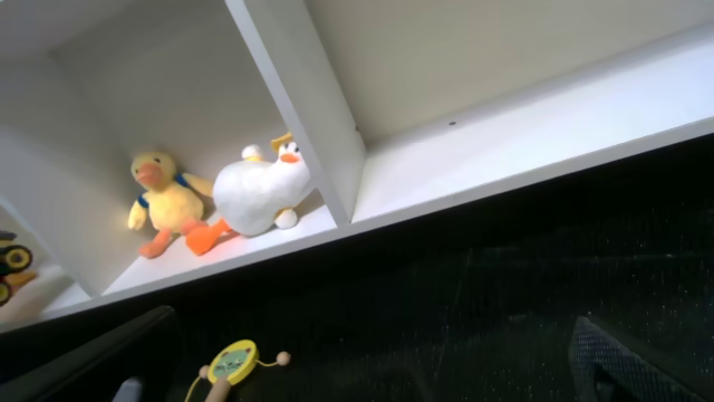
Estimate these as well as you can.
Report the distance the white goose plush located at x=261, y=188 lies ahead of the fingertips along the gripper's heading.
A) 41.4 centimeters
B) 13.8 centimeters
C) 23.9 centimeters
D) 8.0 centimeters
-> C
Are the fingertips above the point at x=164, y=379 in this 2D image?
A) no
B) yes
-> B
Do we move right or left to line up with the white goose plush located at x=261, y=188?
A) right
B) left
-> B
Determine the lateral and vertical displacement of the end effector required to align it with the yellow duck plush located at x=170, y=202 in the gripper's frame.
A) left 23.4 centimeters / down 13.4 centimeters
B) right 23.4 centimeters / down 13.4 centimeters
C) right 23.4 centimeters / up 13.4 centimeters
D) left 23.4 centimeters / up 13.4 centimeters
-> A
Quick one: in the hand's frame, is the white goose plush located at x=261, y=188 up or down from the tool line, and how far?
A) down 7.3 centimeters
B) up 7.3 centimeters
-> A
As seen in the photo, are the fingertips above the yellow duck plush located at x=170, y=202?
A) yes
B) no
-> B
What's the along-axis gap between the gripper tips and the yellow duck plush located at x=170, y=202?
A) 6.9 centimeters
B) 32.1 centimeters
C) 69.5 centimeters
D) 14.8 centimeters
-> B
